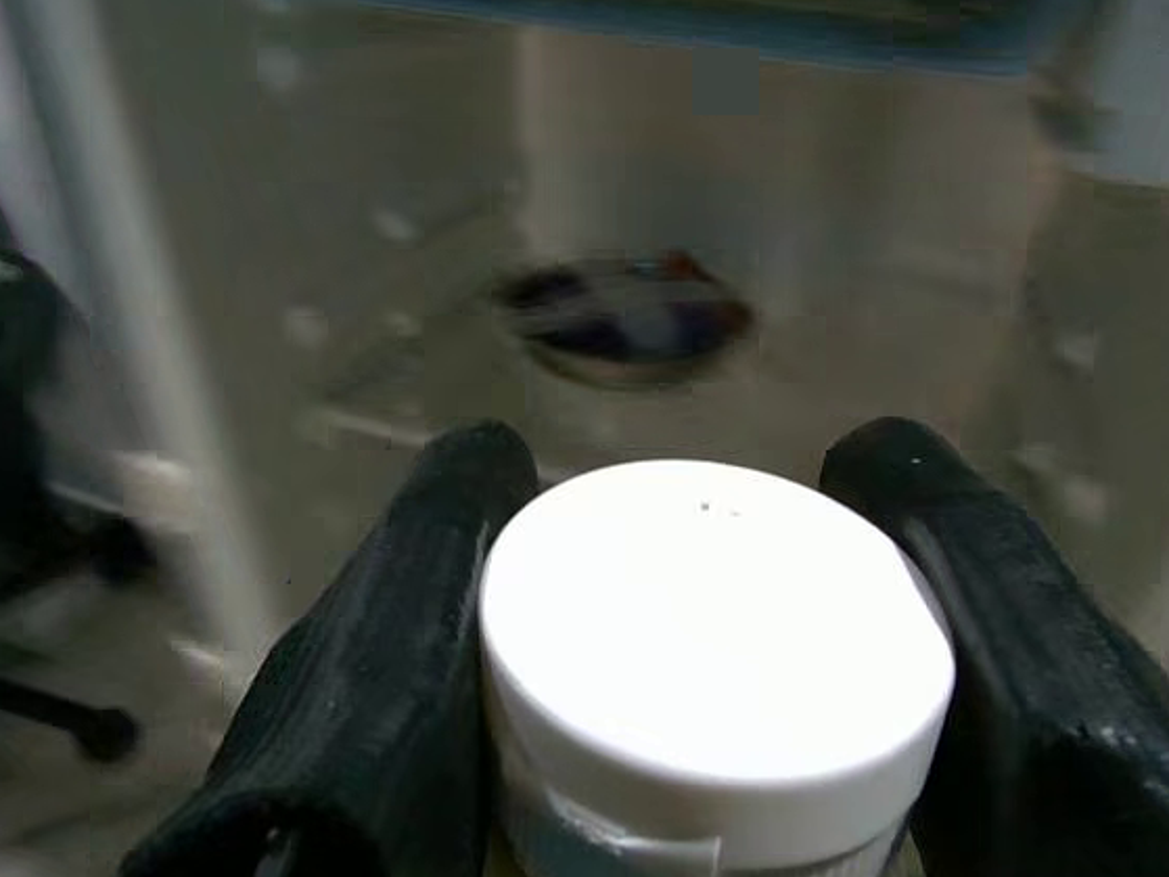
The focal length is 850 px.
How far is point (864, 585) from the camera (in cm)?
6.8
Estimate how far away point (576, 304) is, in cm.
52.4
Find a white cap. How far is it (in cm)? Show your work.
Pixel: (720, 656)
Edge pixels: (491, 692), (944, 638)
Apparent span = sqrt((944 - 491)^2 + (692 - 638)^2) = 456 px
True span ≈ 3.4 cm
Distance from the camera = focal length * true span / apparent span = 850 * 3.4 / 456 = 6.3 cm
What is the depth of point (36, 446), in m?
0.866
